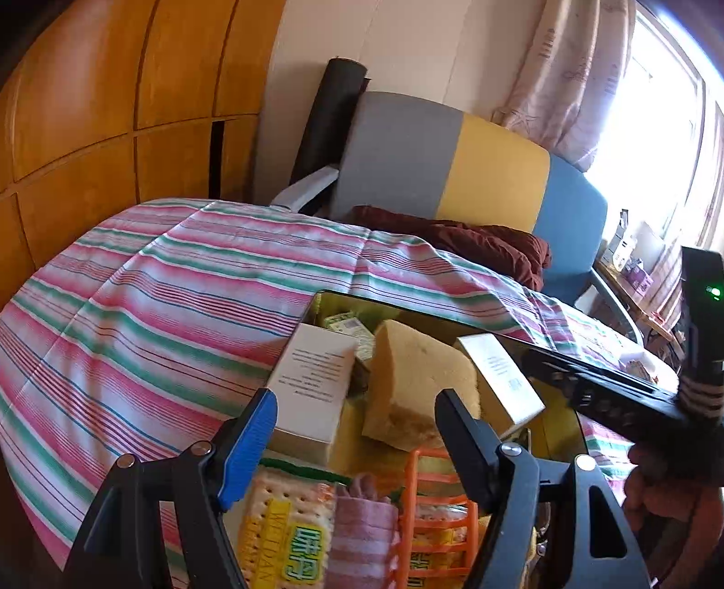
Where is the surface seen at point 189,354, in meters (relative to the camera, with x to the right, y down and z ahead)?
(-0.164, 0.054, 0.225)

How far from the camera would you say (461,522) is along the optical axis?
133mm

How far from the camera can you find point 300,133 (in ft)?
3.745

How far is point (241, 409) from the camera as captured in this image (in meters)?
0.199

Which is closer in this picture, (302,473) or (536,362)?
(302,473)

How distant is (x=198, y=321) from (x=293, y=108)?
1.223 metres

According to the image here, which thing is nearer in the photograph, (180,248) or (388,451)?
(388,451)

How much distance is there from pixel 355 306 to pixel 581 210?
1.133 m

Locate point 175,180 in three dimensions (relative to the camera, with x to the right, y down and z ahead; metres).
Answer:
(-0.614, -0.395, 0.729)

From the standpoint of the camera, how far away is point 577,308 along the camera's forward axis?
1.315 metres

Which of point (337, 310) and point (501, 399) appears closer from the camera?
point (501, 399)

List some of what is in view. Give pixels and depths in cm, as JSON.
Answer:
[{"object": "sponge", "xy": [418, 386], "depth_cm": 16.8}, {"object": "container", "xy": [562, 427], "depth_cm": 20.7}, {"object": "orange rack", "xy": [433, 504], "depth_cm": 15.0}, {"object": "striped bed", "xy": [178, 294], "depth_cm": 28.1}]

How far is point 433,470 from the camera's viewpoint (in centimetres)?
18.3

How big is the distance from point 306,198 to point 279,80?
848 millimetres

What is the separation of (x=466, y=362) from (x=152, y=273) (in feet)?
1.248

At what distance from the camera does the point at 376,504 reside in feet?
0.415

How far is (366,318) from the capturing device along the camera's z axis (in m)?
0.273

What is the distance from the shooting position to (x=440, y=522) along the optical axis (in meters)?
0.136
